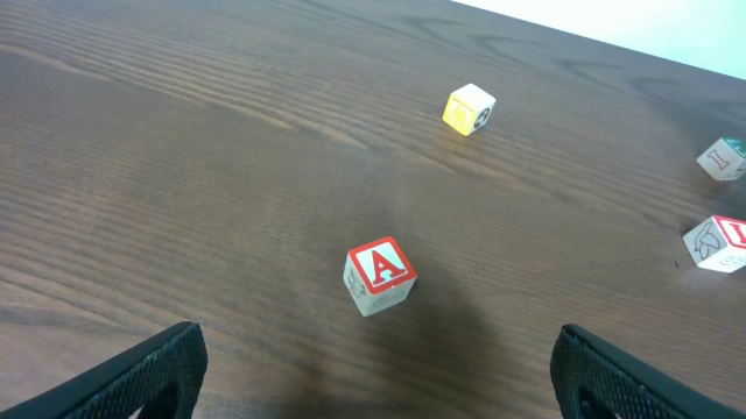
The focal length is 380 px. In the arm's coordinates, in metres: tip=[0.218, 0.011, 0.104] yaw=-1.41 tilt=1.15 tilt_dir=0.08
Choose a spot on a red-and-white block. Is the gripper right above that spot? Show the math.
Red-and-white block: pixel (716, 239)
Where the gripper would land: below the picture
Offset right in the picture ≈ 0.275 m
Offset up in the picture ≈ 0.128 m
Picture right, in the arm's axes = (cos(yaw), sin(yaw)) = (cos(-1.41), sin(-1.41)) = (0.160, -0.987)
Picture up, in the arm's axes = (-sin(yaw), cos(yaw)) = (0.987, 0.160)
Move = offset right × picture right + offset up × picture up = 0.275 × (0.160, -0.987) + 0.128 × (0.987, 0.160) = (0.170, -0.251) m
New position = tip + move = (0.218, 0.011) + (0.170, -0.251) = (0.388, -0.240) m
Distance to move = √(0.170² + (-0.251)²) = 0.303 m
Lined up (within 0.02 m)? 0.303 ≥ 0.02, so no
